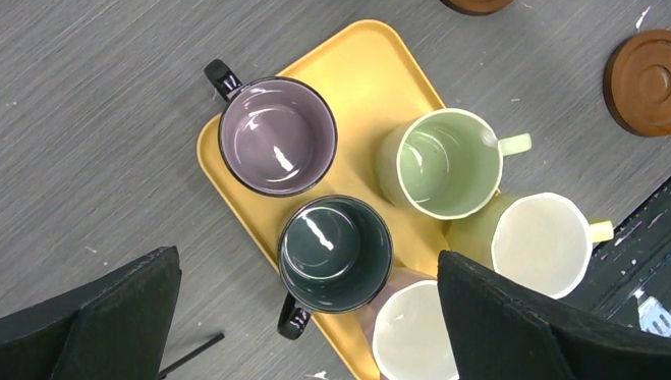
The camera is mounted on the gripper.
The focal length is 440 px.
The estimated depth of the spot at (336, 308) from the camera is 13.3 inches.
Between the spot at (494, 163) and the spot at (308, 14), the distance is 8.6 inches.
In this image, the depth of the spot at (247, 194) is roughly 16.1 inches.
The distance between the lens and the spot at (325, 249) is 16.2 inches.
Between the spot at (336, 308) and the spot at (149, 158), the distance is 8.6 inches.
